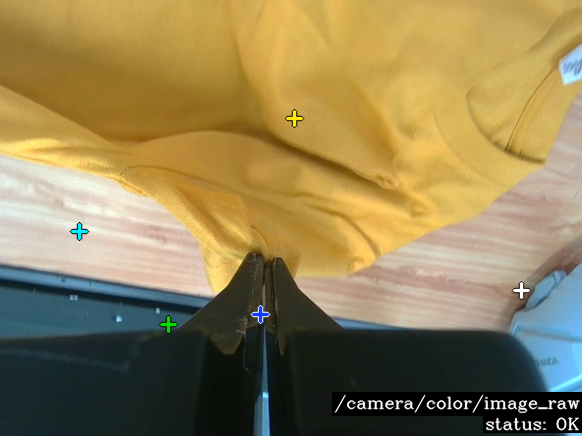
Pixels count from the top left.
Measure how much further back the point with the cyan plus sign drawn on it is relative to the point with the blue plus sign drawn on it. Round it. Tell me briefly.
By about 19 cm.
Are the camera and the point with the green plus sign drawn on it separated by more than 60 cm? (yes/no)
no
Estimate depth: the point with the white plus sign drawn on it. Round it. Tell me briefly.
Depth: 37 cm.
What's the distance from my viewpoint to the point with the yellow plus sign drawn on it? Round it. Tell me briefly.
Looks like 22 cm.
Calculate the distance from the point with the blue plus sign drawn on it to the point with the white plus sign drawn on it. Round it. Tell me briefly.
Just about 35 cm.
